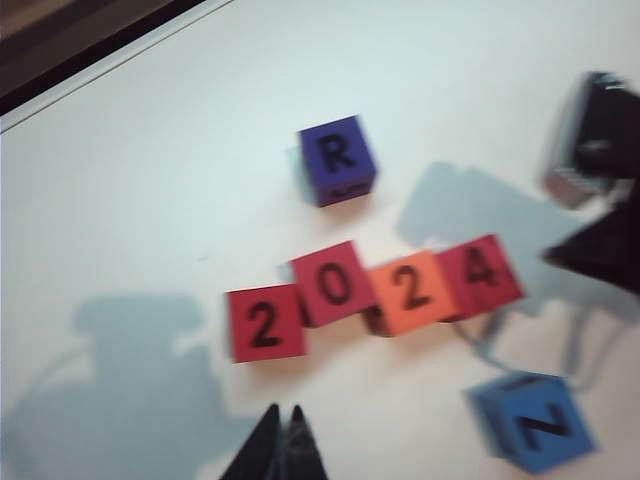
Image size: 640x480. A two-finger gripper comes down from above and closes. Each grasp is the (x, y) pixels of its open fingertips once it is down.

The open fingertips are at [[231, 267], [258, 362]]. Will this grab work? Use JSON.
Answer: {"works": false, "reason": "off_balance"}

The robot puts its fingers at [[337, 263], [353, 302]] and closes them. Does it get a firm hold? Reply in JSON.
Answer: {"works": false, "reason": "too_narrow"}

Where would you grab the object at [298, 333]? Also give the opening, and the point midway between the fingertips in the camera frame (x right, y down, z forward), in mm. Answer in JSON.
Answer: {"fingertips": [[351, 340], [383, 247]], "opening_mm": 78, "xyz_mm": [31, 40, 356]}

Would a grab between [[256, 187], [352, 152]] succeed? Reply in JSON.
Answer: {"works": false, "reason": "finger_hits_object"}

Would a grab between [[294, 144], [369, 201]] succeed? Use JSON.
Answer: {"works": true}

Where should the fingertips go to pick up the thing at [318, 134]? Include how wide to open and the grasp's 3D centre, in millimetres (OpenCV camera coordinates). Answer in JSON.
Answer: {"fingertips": [[294, 179], [377, 155]], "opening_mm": 73, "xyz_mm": [7, -62, 381]}

